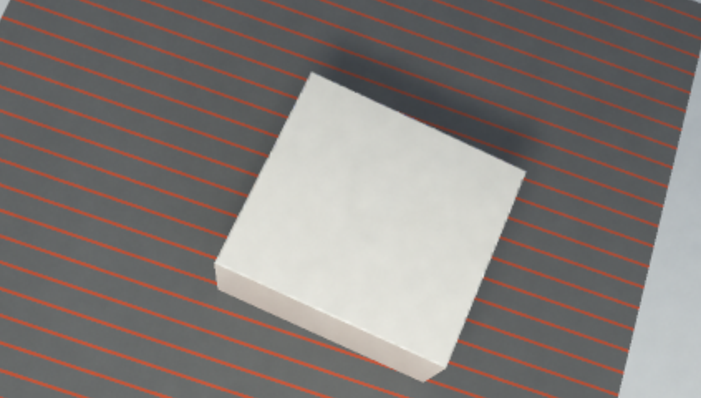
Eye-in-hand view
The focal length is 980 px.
**Distance of the surface at <62, 58> from the lens, in millimetres? Reply in plain English.**
Estimated at 444 millimeters.

**What's the spatial distance between the box seen at <368, 229> and the surface at <161, 108>, in millimetres? Reply in plain English.**
Estimated: 121 millimeters.

**Could you estimate how far the box seen at <368, 229> is from the camera, in millimetres? Reply in plain English.**
Maybe 382 millimeters.

**Looking at this photo, what's the depth of the surface at <575, 83>, in millimetres? Reply in plain English.**
About 468 millimeters from the camera.

